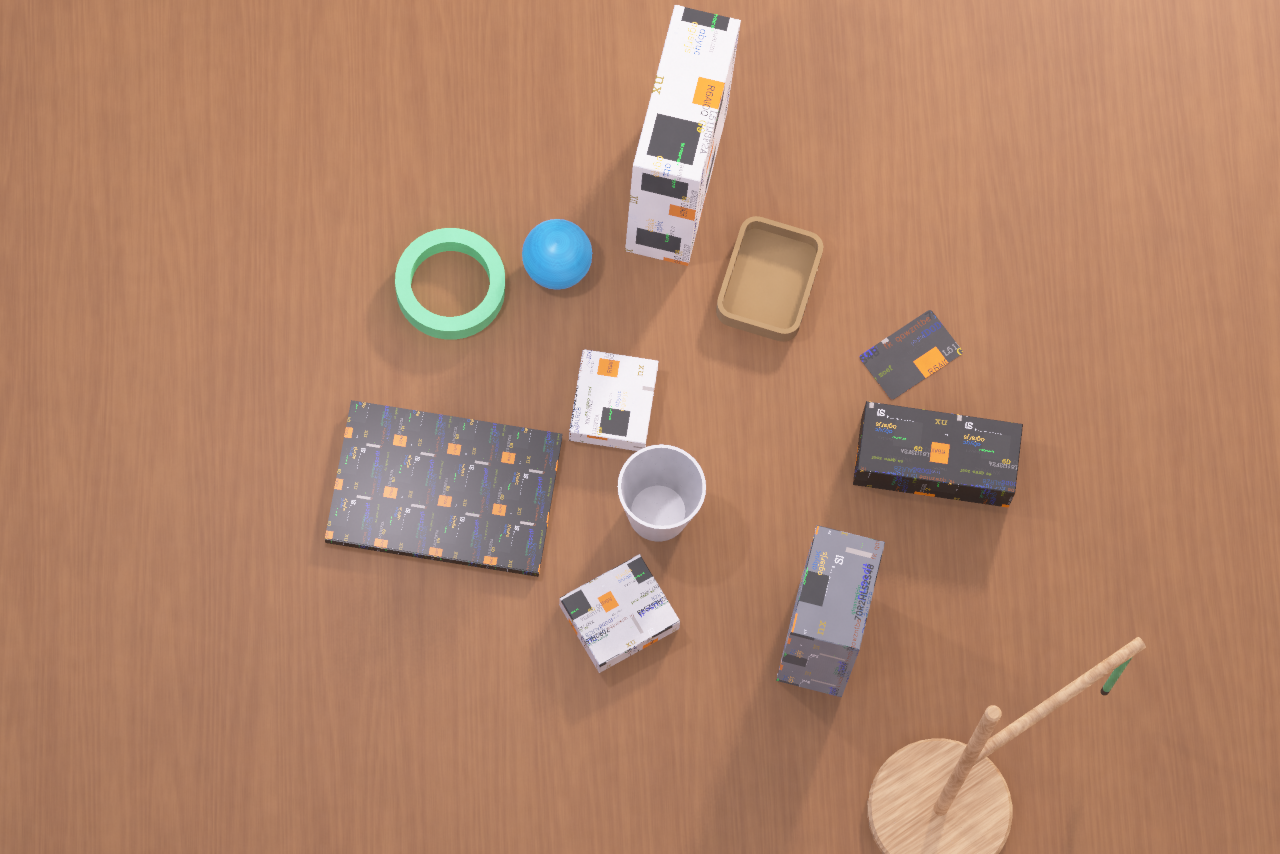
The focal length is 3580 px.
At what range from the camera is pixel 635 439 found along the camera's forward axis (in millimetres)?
3350

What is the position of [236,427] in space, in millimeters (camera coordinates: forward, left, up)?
(3367, 380, 0)

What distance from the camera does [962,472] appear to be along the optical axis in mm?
3330

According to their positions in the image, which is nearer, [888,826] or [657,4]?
[888,826]

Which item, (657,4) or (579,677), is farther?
(657,4)

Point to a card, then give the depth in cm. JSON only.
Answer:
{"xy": [910, 354], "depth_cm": 341.4}

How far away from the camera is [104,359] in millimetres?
3384

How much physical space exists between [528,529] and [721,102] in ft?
1.426

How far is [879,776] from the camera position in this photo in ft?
10.732

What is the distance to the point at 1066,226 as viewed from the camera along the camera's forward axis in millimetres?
3462

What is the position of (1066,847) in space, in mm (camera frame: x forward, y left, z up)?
(3271, -390, -384)

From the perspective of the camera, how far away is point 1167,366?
3421mm

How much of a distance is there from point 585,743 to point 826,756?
0.222 metres

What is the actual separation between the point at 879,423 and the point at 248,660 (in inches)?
24.62

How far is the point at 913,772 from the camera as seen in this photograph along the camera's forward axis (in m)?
3.273

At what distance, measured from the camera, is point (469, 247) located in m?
3.409

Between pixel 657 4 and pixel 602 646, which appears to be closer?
pixel 602 646

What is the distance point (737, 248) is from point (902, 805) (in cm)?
55.8
